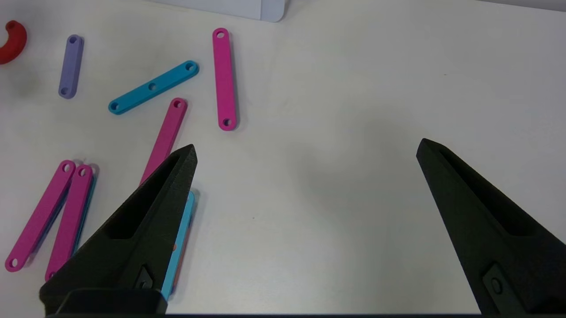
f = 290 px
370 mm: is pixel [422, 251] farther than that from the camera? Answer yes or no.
No.
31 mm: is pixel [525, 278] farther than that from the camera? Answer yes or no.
Yes.
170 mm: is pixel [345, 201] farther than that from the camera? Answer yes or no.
Yes.
